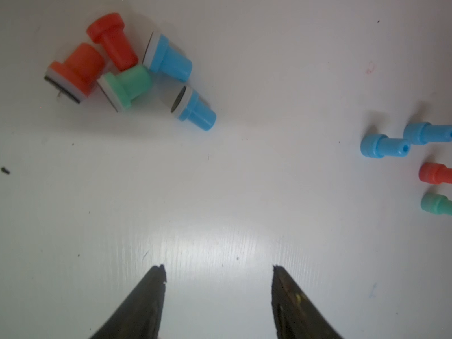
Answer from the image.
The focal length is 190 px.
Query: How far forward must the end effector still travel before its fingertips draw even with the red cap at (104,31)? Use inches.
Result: Close to 3.7 in.
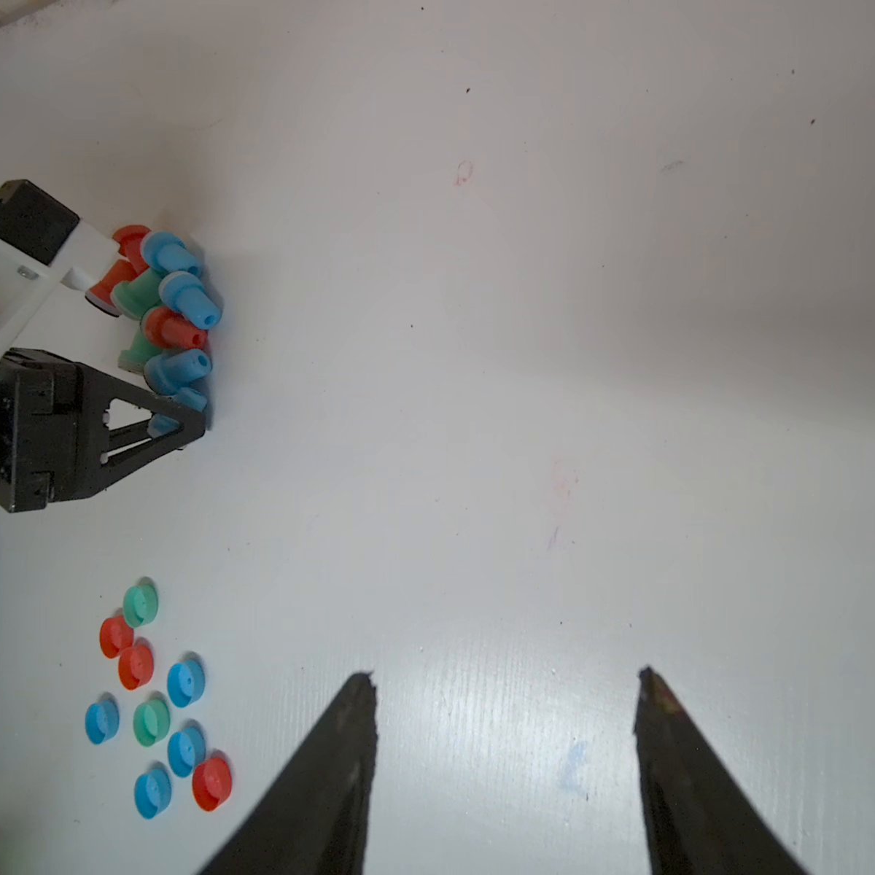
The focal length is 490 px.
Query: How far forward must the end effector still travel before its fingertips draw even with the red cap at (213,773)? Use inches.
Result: Close to 4.8 in.
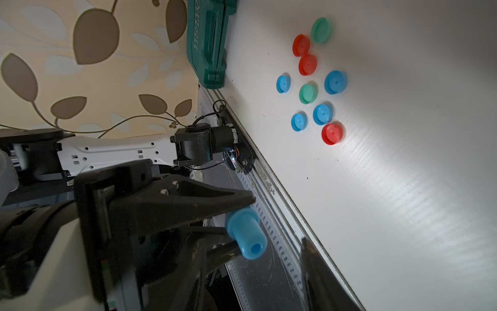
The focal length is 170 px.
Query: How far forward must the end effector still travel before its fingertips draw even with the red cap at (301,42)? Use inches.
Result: Close to 8.4 in.
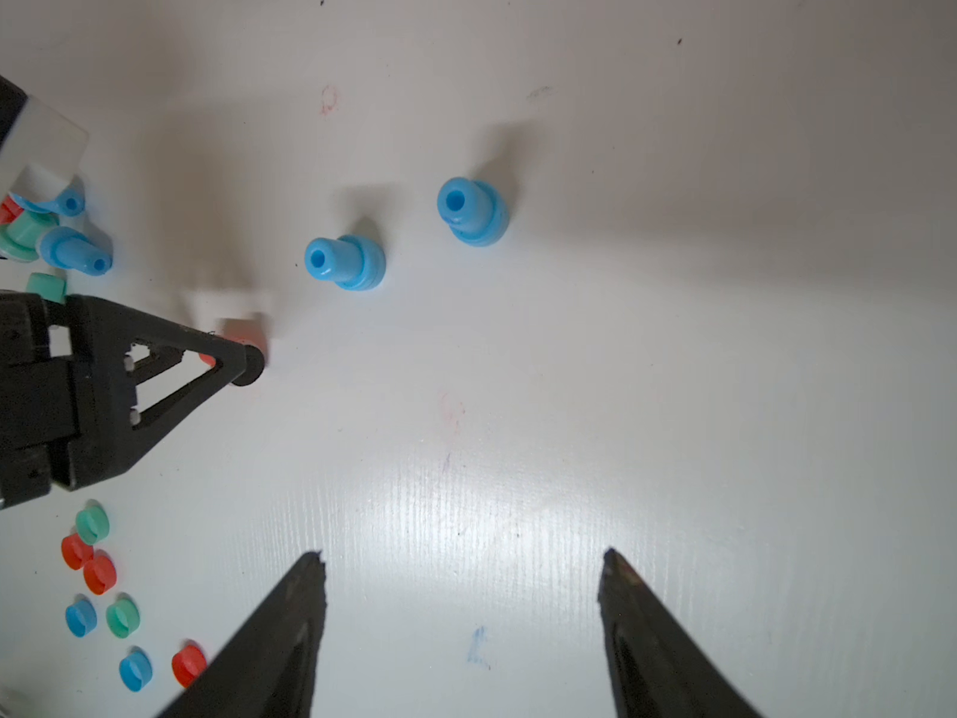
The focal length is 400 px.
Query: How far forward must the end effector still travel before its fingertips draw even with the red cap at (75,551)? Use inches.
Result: Close to 6.1 in.
